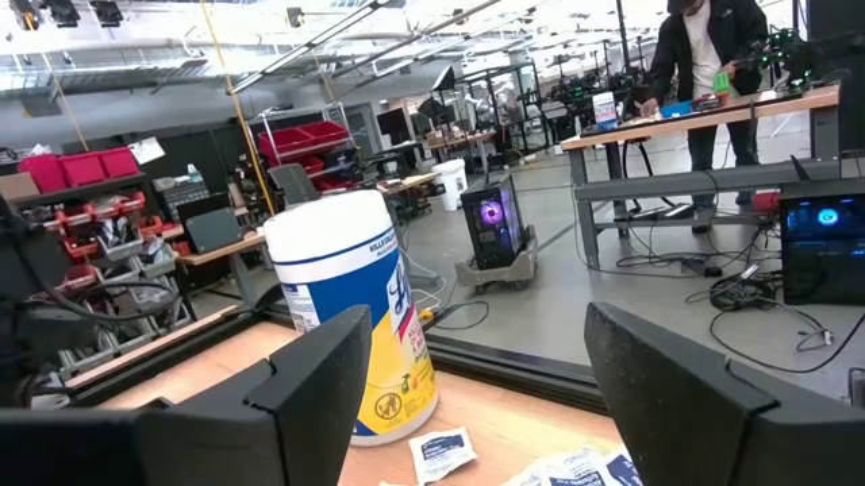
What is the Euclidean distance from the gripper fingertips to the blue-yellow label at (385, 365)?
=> 28.4 cm
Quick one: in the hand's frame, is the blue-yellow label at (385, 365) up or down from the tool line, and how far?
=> down by 17.3 cm
